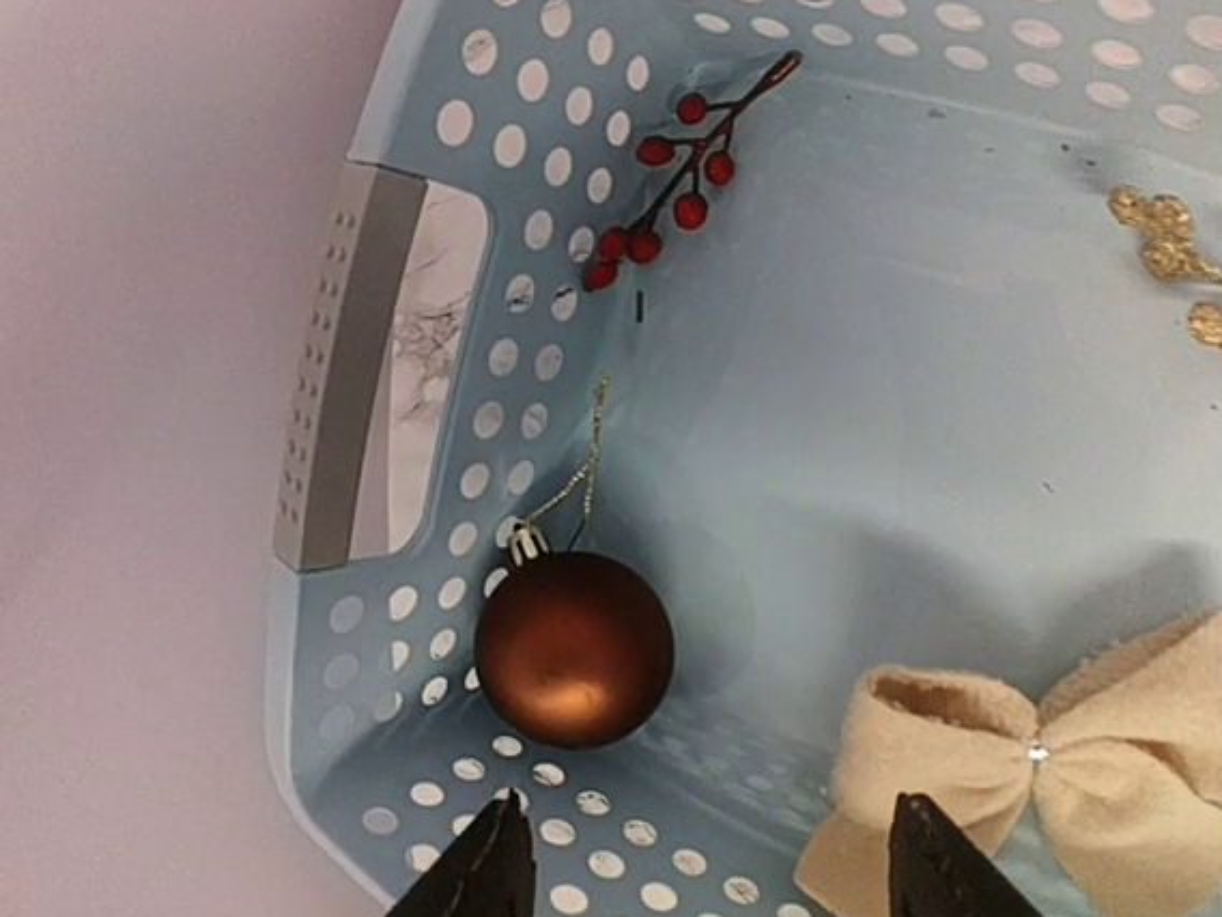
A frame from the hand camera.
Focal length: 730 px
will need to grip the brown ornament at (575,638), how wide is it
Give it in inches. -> 1.9 inches
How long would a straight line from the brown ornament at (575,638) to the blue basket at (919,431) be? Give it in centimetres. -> 8.9 centimetres
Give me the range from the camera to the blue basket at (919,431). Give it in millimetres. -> 156 millimetres
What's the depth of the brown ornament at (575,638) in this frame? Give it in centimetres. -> 15.8 centimetres
